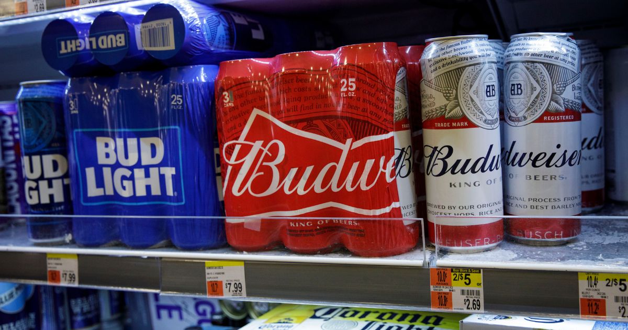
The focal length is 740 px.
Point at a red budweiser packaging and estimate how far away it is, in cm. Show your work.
Location: (319, 152)
Endpoints: (285, 54), (352, 252)
Apparent span = √((352 − 285)² + (252 − 54)²) = 209 px
True span ≈ 20.3 cm
Distance = focal length × true span ÷ apparent span = 740 × 20.3 ÷ 209 = 71.9 cm
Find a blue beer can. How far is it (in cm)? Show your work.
Location: (81, 131)
Endpoints: (85, 78), (93, 245)
Apparent span = √((93 − 85)² + (245 − 78)²) = 167 px
True span ≈ 18.6 cm
Distance = focal length × true span ÷ apparent span = 740 × 18.6 ÷ 167 = 82.4 cm
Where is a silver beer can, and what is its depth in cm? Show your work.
Location: (462, 142)
Endpoints: (456, 36), (466, 251)
Apparent span = √((466 − 456)² + (251 − 36)²) = 215 px
True span ≈ 19.7 cm
Distance = focal length × true span ÷ apparent span = 740 × 19.7 ÷ 215 = 67.8 cm
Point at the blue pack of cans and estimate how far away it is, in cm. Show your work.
Location: (145, 157)
Endpoints: (134, 72), (156, 245)
Apparent span = √((156 − 134)² + (245 − 72)²) = 174 px
True span ≈ 18.8 cm
Distance = focal length × true span ÷ apparent span = 740 × 18.8 ÷ 174 = 80.0 cm
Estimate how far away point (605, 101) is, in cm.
83.6
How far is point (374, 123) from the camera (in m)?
0.692
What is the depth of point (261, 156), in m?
0.744
